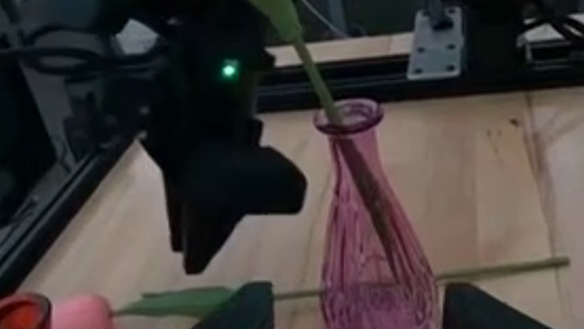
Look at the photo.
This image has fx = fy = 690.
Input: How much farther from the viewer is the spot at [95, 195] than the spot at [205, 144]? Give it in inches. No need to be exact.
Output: approximately 9 inches
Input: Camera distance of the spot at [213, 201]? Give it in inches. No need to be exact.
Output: approximately 14 inches
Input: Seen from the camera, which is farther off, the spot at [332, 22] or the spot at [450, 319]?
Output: the spot at [332, 22]
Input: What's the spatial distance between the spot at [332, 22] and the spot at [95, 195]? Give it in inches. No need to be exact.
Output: approximately 102 inches
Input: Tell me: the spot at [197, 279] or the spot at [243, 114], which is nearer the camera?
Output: the spot at [243, 114]
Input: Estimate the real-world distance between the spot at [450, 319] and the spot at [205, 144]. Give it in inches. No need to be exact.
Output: approximately 12 inches
